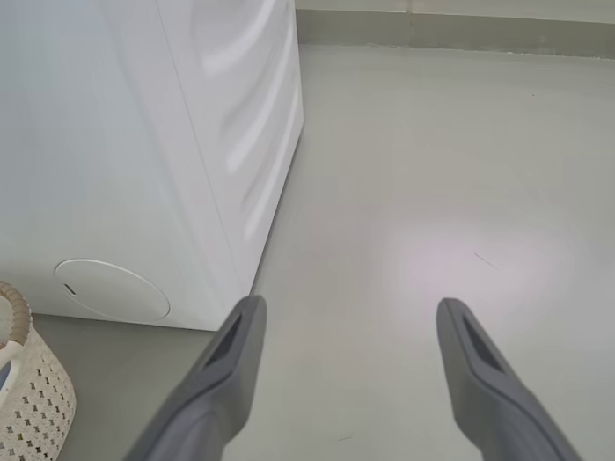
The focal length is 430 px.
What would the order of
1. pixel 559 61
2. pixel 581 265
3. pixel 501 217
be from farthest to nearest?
pixel 559 61, pixel 501 217, pixel 581 265

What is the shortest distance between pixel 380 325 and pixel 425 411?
0.100m

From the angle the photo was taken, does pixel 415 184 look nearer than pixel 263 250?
No

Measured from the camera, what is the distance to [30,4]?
21.7 centimetres

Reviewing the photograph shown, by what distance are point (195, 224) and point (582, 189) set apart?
0.533 metres

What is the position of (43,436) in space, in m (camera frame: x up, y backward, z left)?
(-0.169, -0.356, 0.215)

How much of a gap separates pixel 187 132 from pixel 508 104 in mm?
627

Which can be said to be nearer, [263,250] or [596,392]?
[596,392]

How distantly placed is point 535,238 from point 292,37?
404 mm

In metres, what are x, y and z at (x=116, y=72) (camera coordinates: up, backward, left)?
(0.084, -0.237, 0.102)

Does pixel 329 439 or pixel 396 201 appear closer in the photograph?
pixel 329 439

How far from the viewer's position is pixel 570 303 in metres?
0.454

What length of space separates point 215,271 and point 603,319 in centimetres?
40.6

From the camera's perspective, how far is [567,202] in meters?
0.560

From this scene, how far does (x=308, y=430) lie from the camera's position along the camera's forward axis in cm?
38.9

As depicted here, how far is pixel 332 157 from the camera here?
664 mm

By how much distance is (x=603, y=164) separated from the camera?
24.07 inches

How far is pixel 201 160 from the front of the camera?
33.6 centimetres

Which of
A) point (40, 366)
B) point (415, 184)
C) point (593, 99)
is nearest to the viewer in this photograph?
point (40, 366)

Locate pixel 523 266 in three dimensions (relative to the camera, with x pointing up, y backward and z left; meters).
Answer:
(-0.043, -0.496, -0.259)

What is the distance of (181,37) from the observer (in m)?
0.287

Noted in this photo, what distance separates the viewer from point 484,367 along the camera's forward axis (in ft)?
0.247

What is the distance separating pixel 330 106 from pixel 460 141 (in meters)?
0.235
